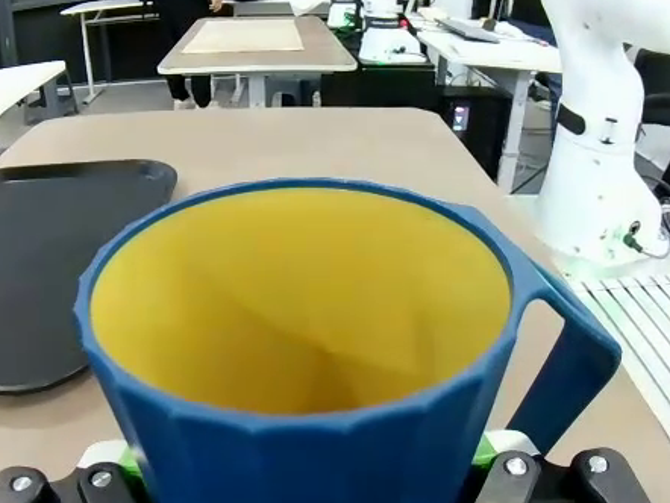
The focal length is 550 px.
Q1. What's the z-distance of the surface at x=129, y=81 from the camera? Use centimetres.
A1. 430 cm

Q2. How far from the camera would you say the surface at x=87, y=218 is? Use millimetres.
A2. 469 mm

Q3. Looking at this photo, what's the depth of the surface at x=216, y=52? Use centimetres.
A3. 169 cm

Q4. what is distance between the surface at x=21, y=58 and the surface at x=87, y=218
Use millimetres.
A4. 4884 mm

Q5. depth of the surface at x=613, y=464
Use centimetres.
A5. 9 cm

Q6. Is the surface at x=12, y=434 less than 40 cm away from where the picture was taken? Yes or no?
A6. yes

